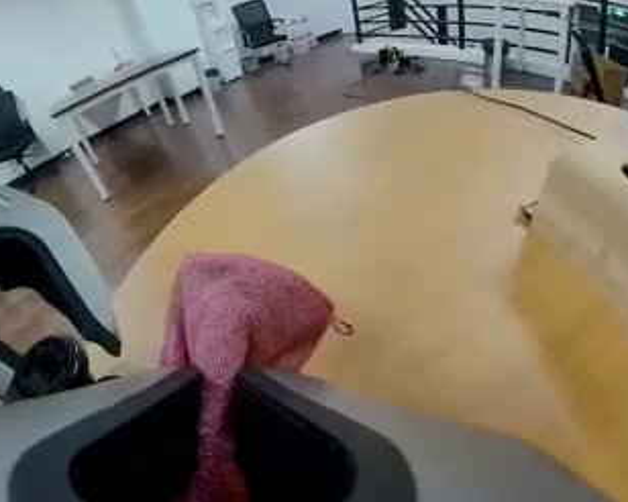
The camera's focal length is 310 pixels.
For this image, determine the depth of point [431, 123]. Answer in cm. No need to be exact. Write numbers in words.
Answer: forty-nine centimetres
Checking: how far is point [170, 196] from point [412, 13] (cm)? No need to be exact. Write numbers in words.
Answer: three hundred sixty-three centimetres
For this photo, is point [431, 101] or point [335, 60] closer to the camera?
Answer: point [431, 101]
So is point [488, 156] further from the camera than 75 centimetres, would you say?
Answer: no
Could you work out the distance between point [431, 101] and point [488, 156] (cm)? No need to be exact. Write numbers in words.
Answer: twenty-one centimetres
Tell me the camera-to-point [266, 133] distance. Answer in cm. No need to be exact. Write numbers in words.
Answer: two hundred twenty-eight centimetres
